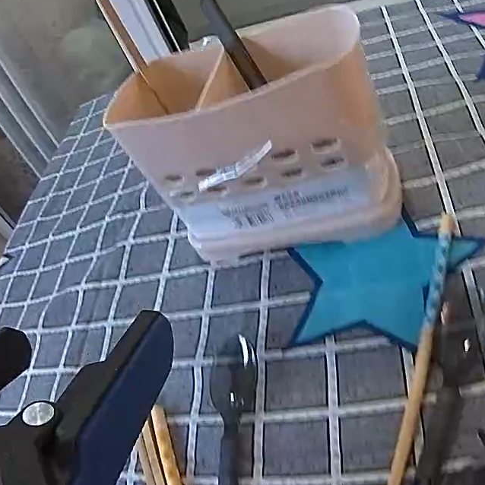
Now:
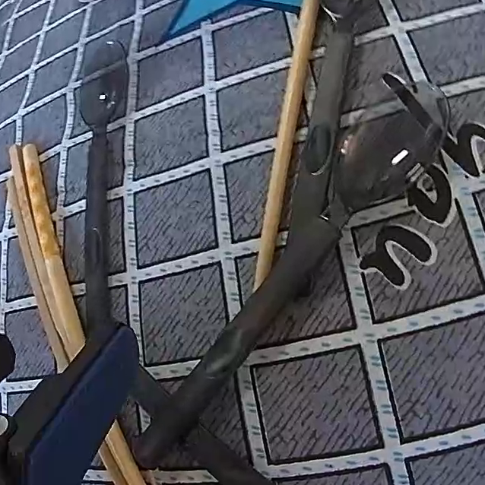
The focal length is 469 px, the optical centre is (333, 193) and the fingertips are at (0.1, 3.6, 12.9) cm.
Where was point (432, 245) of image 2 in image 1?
out of view
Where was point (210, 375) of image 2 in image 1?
out of view
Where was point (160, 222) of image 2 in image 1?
out of view
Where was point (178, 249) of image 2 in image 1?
out of view
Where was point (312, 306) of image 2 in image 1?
out of view
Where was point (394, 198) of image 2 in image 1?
out of view
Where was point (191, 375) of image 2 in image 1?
out of view
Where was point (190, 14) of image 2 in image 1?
[314, 324]
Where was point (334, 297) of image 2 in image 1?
out of view
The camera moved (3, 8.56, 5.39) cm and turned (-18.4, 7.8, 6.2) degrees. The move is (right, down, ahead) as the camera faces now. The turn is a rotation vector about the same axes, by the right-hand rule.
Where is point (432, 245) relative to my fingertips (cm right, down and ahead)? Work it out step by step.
Match in image 1: out of view, so can't triangulate
Depth ≈ 14.9 cm
Right of the camera = (x − centre x) × depth / focal length = (432 − 333) × 14.9 / 469 = 3.1 cm
Down from the camera = (y − centre y) × depth / focal length = (245 − 193) × 14.9 / 469 = 1.7 cm
Offset = (right, down, depth) − fingertips = (3.1, 1.7, 14.9) − (0.1, 3.6, 12.9) = (3.0, -1.9, 2.0) cm
Between the fingers? no
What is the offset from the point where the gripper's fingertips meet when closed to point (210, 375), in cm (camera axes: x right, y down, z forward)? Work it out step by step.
Match in image 1: out of view, so can't triangulate
Depth ≈ 14.0 cm
Right of the camera ≈ -4.0 cm
Down from the camera ≈ 5.9 cm
Offset = (right, down, depth) − fingertips = (-4.0, 5.9, 14.0) − (0.1, 3.6, 12.9) = (-4.1, 2.3, 1.1) cm
Between the fingers? no
